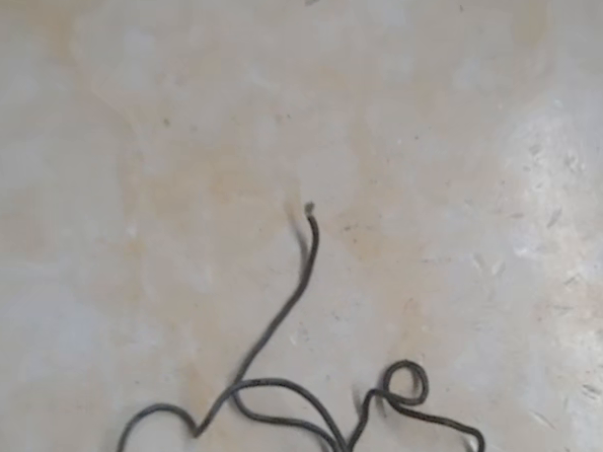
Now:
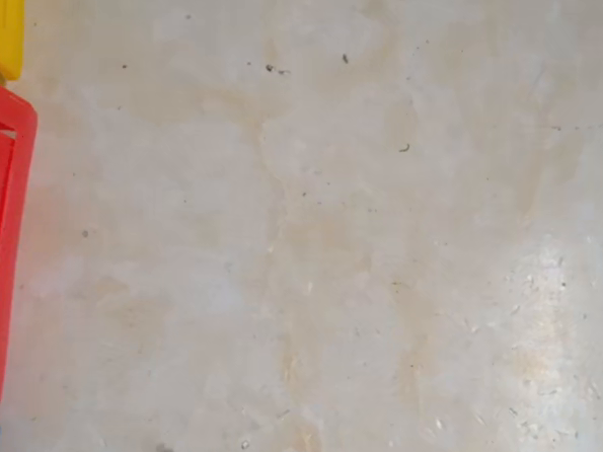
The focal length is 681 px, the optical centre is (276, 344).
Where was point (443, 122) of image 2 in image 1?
out of view
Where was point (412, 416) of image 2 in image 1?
[425, 442]
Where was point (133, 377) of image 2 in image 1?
out of view
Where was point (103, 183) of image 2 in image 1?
out of view
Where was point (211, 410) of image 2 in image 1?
out of view
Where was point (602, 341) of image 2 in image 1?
out of view
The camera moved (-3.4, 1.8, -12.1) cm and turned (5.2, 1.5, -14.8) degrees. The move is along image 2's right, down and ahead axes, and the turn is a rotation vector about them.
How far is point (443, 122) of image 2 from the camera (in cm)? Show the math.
Same point in image 1: out of view, so can't triangulate
Estimated depth ≈ 31.8 cm
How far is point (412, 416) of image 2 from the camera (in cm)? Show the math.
Same point in image 1: (425, 442)
Lens distortion: small, but non-square pixels can throw off triangulation
Estimated depth ≈ 28.7 cm
